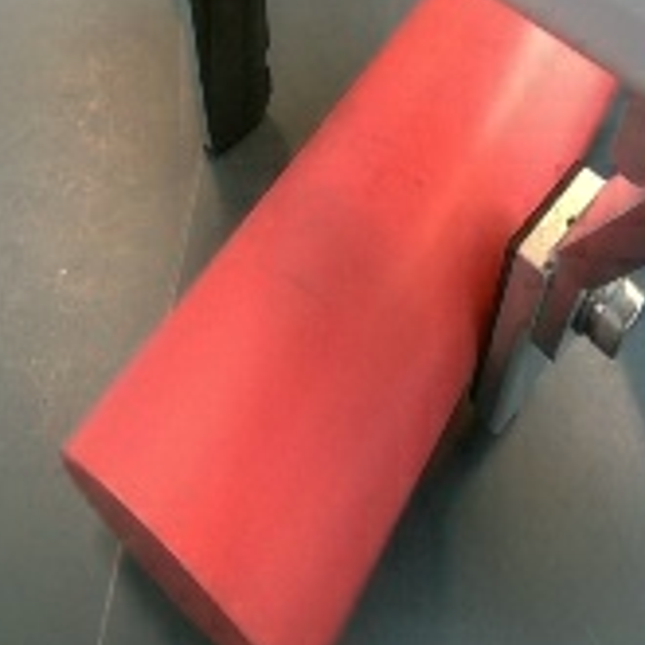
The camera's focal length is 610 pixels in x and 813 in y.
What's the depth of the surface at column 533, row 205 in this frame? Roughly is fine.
126 millimetres.

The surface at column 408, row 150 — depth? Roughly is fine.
118 millimetres.

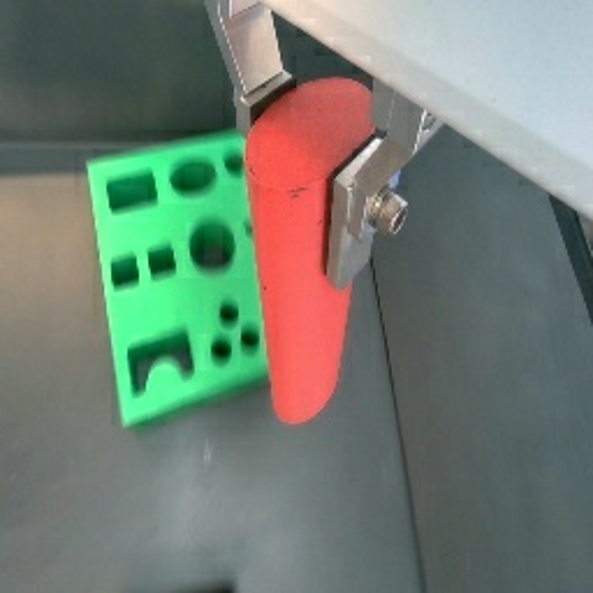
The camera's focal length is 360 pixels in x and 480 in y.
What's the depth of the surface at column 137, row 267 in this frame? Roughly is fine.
405 millimetres.

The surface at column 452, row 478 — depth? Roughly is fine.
396 millimetres.

